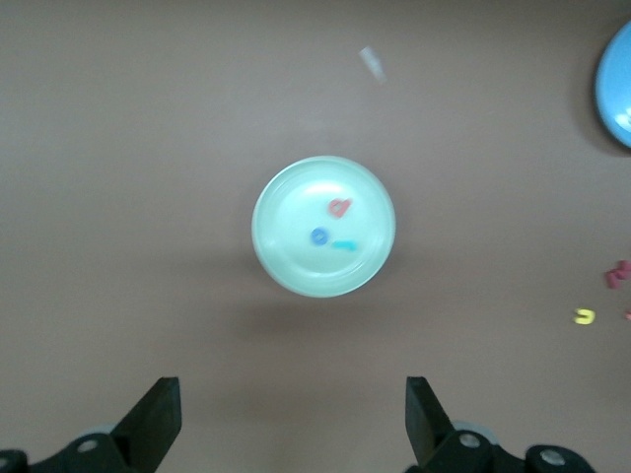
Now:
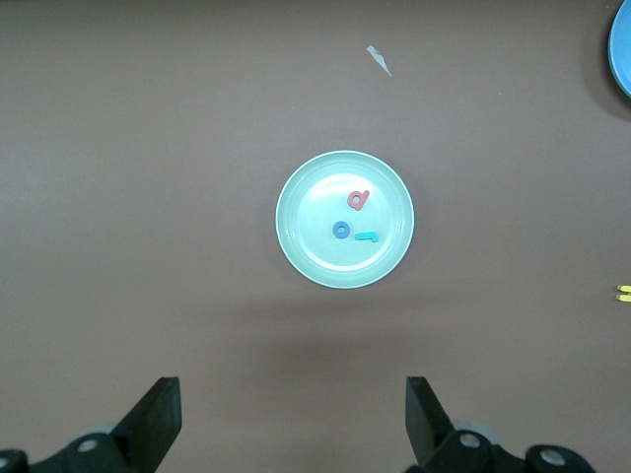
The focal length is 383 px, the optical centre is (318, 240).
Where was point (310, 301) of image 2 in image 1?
[282, 305]
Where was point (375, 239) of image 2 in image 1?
[353, 248]
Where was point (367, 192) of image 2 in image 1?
[349, 200]
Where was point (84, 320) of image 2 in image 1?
[40, 311]
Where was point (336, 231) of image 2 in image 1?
[314, 237]
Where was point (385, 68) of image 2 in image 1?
[379, 73]
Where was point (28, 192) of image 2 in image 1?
out of view
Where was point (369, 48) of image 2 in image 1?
[364, 51]
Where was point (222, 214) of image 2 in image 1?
[196, 210]
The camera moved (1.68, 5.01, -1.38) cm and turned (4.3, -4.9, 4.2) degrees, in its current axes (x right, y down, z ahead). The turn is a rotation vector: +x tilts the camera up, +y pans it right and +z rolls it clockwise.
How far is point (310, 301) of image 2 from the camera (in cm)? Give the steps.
Same point in image 1: (282, 305)
Lens distortion: small
Corrected for the turn = (282, 305) rotated by (-4.3, 4.9, -4.2) degrees = (321, 336)
Shift in y = 336 - 301 = 35 px
Pixels from centre = 336 - 240 = 96 px
Depth = (focal length * move down - pixels from centre * move ahead) / shift = (383 * 5.01 - 96 * (-1.38)) / 35 = (1918.83 - (-132.48)) / 35 = 2051.31 / 35 = 58.6 cm
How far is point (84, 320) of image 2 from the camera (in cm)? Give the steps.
Same point in image 1: (40, 311)
Lens distortion: small
Corrected for the turn = (40, 311) rotated by (-4.3, 4.9, -4.2) degrees = (89, 355)
Shift in y = 355 - 320 = 35 px
Pixels from centre = 355 - 240 = 115 px
Depth = (focal length * move down - pixels from centre * move ahead) / shift = (383 * 5.01 - 115 * (-1.38)) / 35 = (1918.83 - (-158.7)) / 35 = 2077.53 / 35 = 59.4 cm
